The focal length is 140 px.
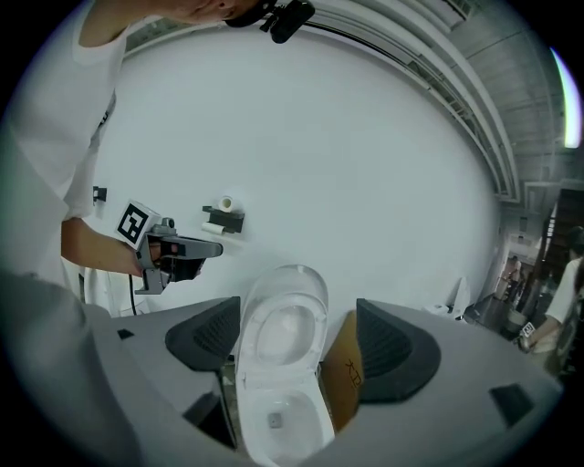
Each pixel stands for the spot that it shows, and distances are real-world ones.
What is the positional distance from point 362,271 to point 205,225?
2.825ft

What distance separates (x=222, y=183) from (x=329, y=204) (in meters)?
0.542

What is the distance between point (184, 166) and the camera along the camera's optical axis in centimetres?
56.4

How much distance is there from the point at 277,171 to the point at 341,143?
1.226ft

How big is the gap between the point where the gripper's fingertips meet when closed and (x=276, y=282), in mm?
436

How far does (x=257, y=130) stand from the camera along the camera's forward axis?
583 millimetres

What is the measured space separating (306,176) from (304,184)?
42 mm

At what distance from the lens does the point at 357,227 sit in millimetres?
707

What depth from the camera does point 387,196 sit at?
0.702 m

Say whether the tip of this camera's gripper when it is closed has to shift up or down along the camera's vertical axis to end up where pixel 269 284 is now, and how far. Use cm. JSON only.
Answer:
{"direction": "down", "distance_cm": 14.8}

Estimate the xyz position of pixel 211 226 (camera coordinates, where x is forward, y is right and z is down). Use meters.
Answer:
(0.540, -0.355, -0.021)

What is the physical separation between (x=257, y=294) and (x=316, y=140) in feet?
2.489

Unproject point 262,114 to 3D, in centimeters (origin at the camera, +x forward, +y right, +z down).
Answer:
(57.0, -16.1, -60.1)

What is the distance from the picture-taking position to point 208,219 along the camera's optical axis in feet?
2.033

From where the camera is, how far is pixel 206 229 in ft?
1.770

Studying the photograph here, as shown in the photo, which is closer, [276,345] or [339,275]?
[276,345]

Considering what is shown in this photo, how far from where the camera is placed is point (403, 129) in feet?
2.138

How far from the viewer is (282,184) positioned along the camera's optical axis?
0.637m

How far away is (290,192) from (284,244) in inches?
10.11

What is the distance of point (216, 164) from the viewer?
0.586 meters

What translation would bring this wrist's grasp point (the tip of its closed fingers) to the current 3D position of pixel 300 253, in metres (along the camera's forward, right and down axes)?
(0.587, 0.042, 0.057)

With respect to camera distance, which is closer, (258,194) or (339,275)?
(258,194)

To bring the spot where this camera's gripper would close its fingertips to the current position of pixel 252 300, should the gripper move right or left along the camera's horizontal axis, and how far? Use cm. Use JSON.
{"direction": "left", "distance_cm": 15.0}

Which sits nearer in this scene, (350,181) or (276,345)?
(276,345)

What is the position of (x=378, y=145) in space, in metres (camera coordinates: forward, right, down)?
(0.653, 0.494, -0.505)
